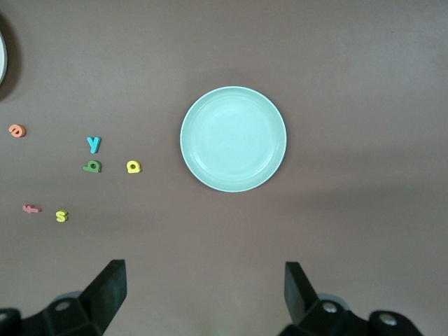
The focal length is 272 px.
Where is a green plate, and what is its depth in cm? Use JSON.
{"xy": [232, 138], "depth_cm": 52.5}
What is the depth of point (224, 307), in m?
0.618
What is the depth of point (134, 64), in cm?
50.6
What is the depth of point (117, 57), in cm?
50.5
